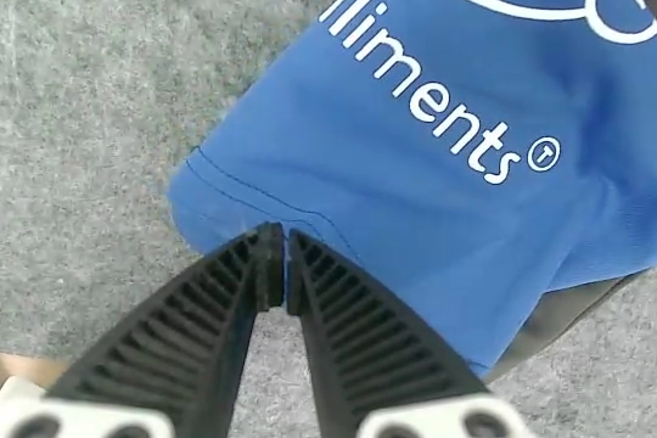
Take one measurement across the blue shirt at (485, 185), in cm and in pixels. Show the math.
Actual span ≈ 13.5 cm
Opposite edges: (326, 10), (575, 283)
Apparent span = √((575 - 326)² + (283 - 10)²) = 369 px
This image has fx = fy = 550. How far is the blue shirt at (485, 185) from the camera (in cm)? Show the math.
Distance from the camera = focal length × actual span / apparent span = 550 × 13.5 / 369 = 20.1 cm
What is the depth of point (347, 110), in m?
0.18
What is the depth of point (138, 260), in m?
0.26
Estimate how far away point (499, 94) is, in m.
0.18
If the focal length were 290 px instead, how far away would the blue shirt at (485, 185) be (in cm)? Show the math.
Distance from the camera = focal length × actual span / apparent span = 290 × 13.5 / 369 = 10.6 cm
